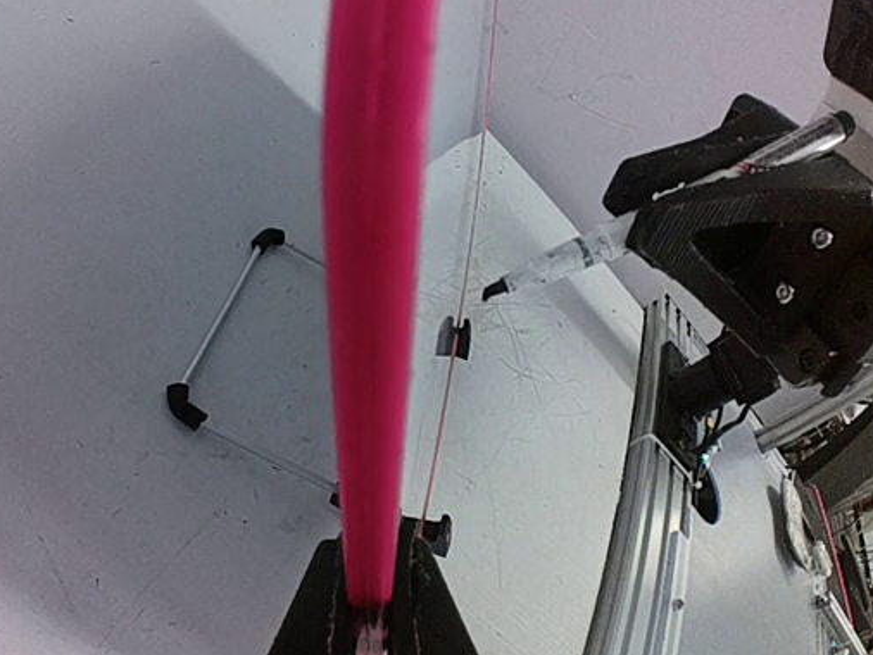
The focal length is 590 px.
Input: If the image is turned a quarter turn clockwise, does the marker seen at [601, 245] end up lower or higher than the pink bar seen at [370, 288]?
Output: lower
Input: Which side of the marker seen at [601, 245], right or left as the camera sees it, would you poke so that it slides closer to the pink bar seen at [370, 288]?
Output: right
Input: If this photo were converted to a disparity image with closer points shown lighter, which would be lighter, the marker seen at [601, 245] or the pink bar seen at [370, 288]?
Output: the pink bar
